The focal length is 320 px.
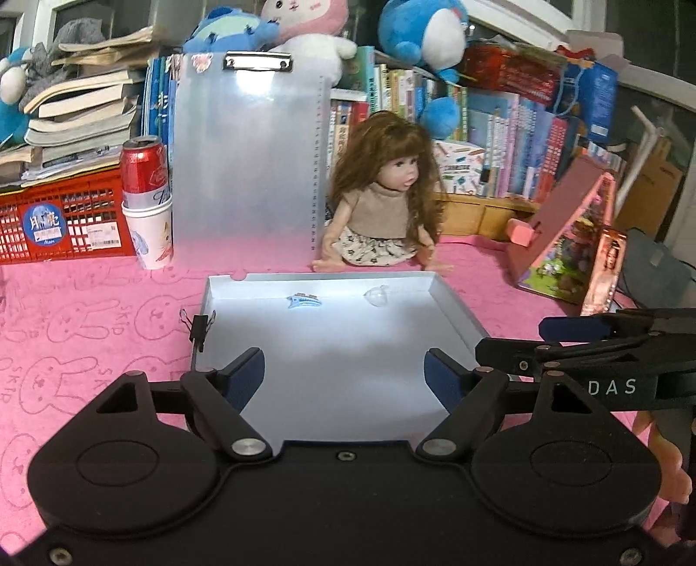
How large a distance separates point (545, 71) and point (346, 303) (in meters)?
0.674

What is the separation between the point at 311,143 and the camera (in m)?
0.440

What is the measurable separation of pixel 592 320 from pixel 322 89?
0.439m

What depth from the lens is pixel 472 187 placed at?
59.5cm

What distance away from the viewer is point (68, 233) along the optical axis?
15.31 inches

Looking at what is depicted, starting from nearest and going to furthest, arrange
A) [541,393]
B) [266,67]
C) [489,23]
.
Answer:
[541,393] → [266,67] → [489,23]

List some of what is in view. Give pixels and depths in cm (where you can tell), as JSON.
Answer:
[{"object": "upright translucent clipboard", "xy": [244, 161], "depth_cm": 42.6}, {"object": "red crate", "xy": [61, 218]}, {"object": "doll", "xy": [387, 205], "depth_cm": 48.0}, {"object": "paper cup", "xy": [151, 236], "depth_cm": 38.9}, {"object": "shallow grey tray", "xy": [453, 301], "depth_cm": 40.2}, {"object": "black binder clip", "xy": [199, 328], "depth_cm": 28.9}]

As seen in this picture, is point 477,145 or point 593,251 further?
point 477,145

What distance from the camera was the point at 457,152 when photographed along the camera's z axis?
55.0 cm

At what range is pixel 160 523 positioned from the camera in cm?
3.4

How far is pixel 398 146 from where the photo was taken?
41.5cm

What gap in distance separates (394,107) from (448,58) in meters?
0.165

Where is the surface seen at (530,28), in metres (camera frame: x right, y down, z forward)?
(0.491, -0.656, 0.570)

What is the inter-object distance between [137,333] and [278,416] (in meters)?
0.194

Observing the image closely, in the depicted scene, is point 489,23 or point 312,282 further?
point 489,23

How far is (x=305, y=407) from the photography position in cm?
27.2

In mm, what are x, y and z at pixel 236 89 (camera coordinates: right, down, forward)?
(-155, -262, 388)

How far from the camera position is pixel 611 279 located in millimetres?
409
